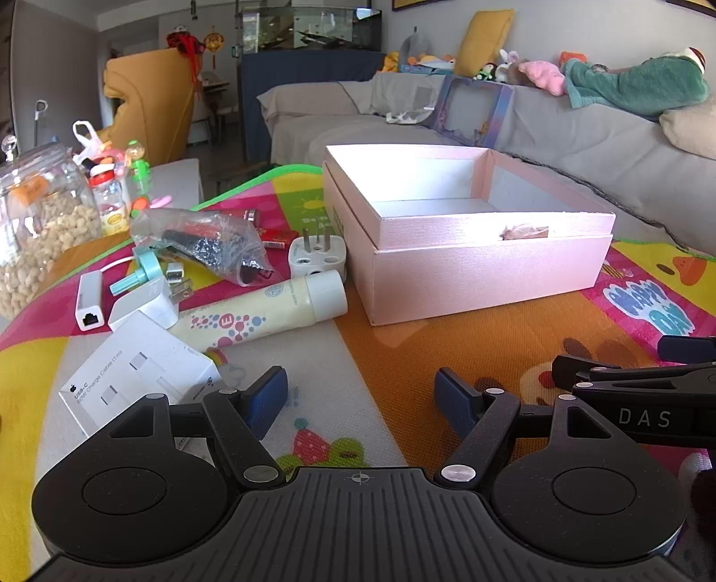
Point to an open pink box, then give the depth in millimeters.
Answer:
(483,269), 190 millimeters

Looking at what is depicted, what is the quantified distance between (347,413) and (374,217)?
0.315ft

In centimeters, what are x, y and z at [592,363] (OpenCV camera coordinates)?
(10.9, 3.1, 12.6)

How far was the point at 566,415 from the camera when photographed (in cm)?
7.5

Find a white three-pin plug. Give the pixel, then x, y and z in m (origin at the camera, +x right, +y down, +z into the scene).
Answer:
(317,258), at (-0.028, -0.025, 0.220)

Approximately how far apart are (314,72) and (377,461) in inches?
88.65

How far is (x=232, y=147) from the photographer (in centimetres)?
288.1

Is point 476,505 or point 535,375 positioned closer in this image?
point 476,505

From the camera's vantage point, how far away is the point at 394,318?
195 millimetres

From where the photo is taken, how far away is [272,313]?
6.85 inches

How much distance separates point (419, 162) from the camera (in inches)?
13.29

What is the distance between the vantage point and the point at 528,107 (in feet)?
2.983

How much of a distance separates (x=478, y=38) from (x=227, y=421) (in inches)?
64.30

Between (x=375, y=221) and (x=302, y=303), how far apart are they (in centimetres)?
5.8

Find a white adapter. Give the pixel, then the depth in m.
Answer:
[90,302], 0.180 m

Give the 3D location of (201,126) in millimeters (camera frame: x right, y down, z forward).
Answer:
(-1783, -1919, 3130)

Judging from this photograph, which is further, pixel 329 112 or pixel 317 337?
pixel 329 112

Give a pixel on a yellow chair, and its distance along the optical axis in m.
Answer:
[148,108], 1.301 m

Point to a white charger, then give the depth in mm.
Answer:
(148, 302), 164 mm

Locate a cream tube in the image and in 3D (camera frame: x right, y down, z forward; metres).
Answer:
(269, 309), at (-0.048, 0.007, 0.175)

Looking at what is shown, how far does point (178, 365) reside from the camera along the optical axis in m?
0.127

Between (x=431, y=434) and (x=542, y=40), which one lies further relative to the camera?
(x=542, y=40)

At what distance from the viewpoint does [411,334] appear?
0.192m
